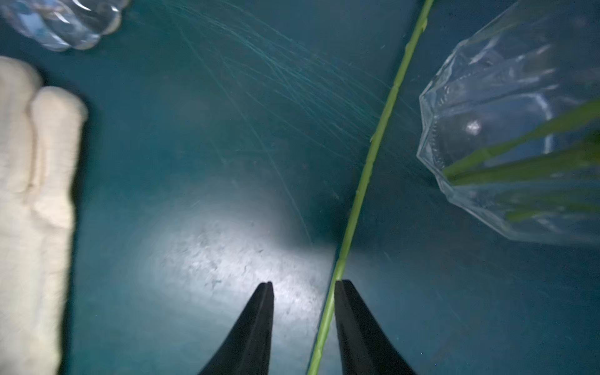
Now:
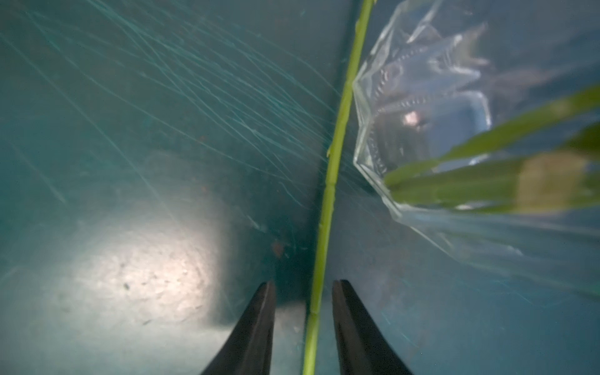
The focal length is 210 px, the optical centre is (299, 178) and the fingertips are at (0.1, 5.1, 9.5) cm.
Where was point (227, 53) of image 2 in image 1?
[328, 76]
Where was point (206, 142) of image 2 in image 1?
[309, 135]
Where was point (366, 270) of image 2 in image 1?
[424, 249]
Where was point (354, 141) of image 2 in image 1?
[418, 141]
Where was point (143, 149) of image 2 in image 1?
[271, 137]
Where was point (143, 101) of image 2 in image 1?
[274, 107]
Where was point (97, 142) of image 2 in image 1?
[246, 131]
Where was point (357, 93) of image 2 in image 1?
[423, 103]
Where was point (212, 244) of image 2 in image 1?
[306, 206]
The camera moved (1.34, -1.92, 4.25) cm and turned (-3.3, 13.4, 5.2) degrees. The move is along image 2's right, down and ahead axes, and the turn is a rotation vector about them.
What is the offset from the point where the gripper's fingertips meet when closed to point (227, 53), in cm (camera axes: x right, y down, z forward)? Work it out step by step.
Match in image 1: (328, 76)
Lens distortion: small
Corrected for the turn = (328, 76) rotated by (3.3, -13.4, -5.2) degrees = (269, 61)
Disparity in x = 269 − 227 = 42 px
Pixels from centre = 269 − 299 = -30 px
Depth = (focal length × move right − pixels from centre × move ahead) ÷ disparity = (210 × 1.34 − (-30) × 4.25) ÷ 42 = (281.4 − (-127.5)) ÷ 42 = 408.9 ÷ 42 = 9.7 cm
Right of the camera ≈ -3.3 cm
Down from the camera ≈ -5.4 cm
From the fingertips = (right, down, depth) − fingertips = (-3.3, -5.4, 9.7) − (0.1, 5.1, 9.5) = (-3.4, -10.5, 0.2) cm
Would closing now pinch that exact spot? no
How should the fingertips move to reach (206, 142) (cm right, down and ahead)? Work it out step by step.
Match in image 1: (309, 135)
Lens distortion: small
Corrected for the turn = (309, 135) rotated by (3.3, -13.4, -5.2) degrees = (255, 123)
Disparity in x = 255 − 206 = 49 px
Pixels from centre = 255 − 299 = -44 px
Depth = (focal length × move right − pixels from centre × move ahead) ÷ disparity = (210 × 1.34 − (-44) × 4.25) ÷ 49 = (281.4 − (-187)) ÷ 49 = 468.4 ÷ 49 = 9.6 cm
Right of the camera = (x − centre x) × depth ÷ focal length = (206 − 299) × 9.6 ÷ 210 = -4.3 cm
Down from the camera = (y − centre y) × depth ÷ focal length = (142 − 178) × 9.6 ÷ 210 = -1.6 cm
From the fingertips = (right, down, depth) − fingertips = (-4.3, -1.6, 9.6) − (0.1, 5.1, 9.5) = (-4.4, -6.7, 0.1) cm
Would closing now pinch that exact spot? no
